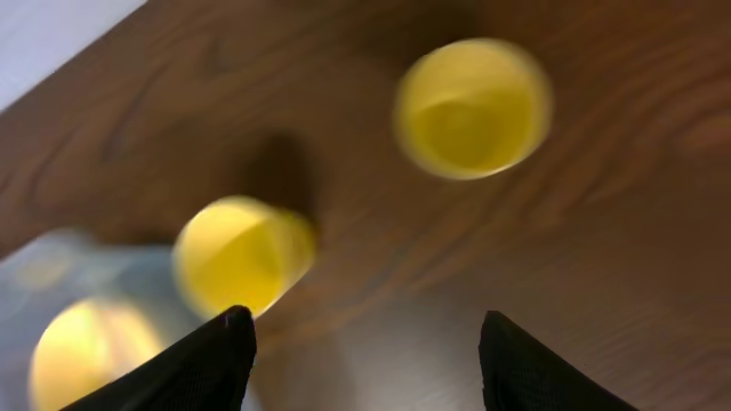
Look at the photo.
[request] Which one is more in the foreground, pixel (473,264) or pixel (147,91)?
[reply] pixel (473,264)
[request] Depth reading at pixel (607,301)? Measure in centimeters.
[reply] about 26.1 centimetres
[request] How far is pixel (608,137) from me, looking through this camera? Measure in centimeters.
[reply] about 26.2 centimetres
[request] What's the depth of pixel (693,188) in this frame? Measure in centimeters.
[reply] about 25.0 centimetres
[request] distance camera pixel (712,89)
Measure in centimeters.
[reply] about 24.8 centimetres
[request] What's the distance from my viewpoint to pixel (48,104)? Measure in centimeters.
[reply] about 37.2 centimetres
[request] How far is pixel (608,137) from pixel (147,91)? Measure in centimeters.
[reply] about 39.1 centimetres
